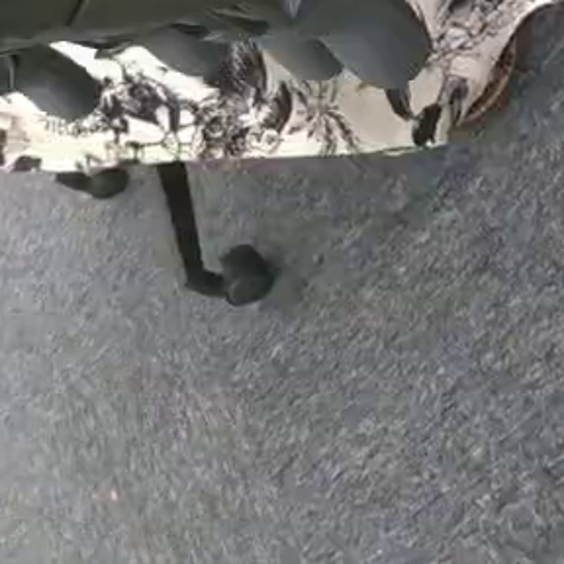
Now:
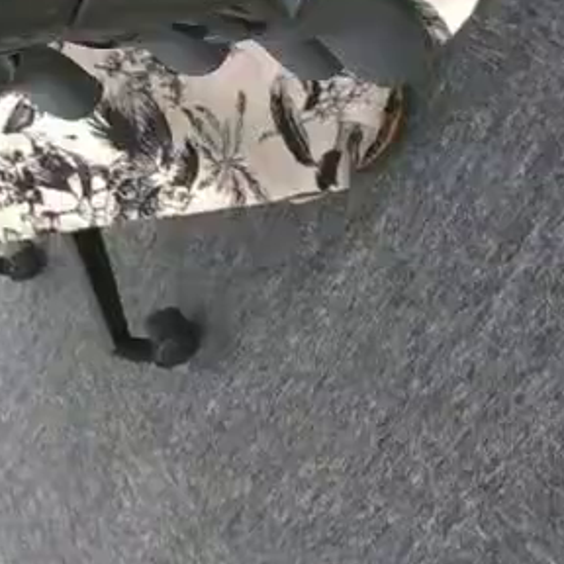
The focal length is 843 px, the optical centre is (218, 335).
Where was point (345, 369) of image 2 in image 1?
[417, 331]
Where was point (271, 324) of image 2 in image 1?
[347, 274]
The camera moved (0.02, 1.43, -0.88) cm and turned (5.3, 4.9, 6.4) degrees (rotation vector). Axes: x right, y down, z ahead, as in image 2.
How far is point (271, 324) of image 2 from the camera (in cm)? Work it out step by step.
Match in image 1: (347, 274)
Lens distortion: small
Corrected for the turn = (347, 274) rotated by (-5.3, -4.9, -6.4) degrees = (271, 342)
Parallax in y = 342 - 324 = 18 px
Pixels from centre = 342 - 335 = 7 px
Depth = (focal length * move down - pixels from centre * move ahead) / parallax = (843 * 1.43 - 7 * (-0.88)) / 18 = (1205.49 - (-6.16)) / 18 = 1211.65 / 18 = 67.3 cm
